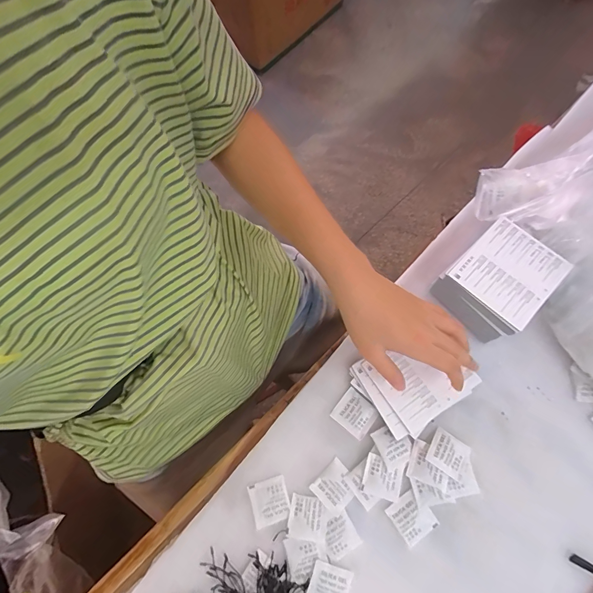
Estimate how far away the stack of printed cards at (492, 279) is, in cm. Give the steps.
Endpoints: (542, 243), (463, 324)
Real size: about 12.9 cm
Apparent size = sqrt((542 - 463)^2 + (324 - 243)^2) = 113 px
Focal length: about 350 px
Depth = focal length * real size / apparent size = 350 * 12.9 / 113 = 40.0 cm
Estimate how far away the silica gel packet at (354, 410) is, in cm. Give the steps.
Endpoints: (339, 400), (371, 427)
Real size: about 4.6 cm
Apparent size = sqrt((371 - 339)^2 + (427 - 400)^2) = 42 px
Depth = focal length * real size / apparent size = 350 * 4.6 / 42 = 38.3 cm
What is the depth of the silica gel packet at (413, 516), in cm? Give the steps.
Endpoints: (398, 499), (425, 536)
Real size: about 4.7 cm
Apparent size = sqrt((425 - 398)^2 + (536 - 499)^2) = 46 px
Depth = focal length * real size / apparent size = 350 * 4.7 / 46 = 35.8 cm
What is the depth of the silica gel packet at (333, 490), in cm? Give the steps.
Endpoints: (347, 469), (319, 500)
Real size: about 4.3 cm
Apparent size = sqrt((347 - 319)^2 + (500 - 469)^2) = 42 px
Depth = focal length * real size / apparent size = 350 * 4.3 / 42 = 35.8 cm
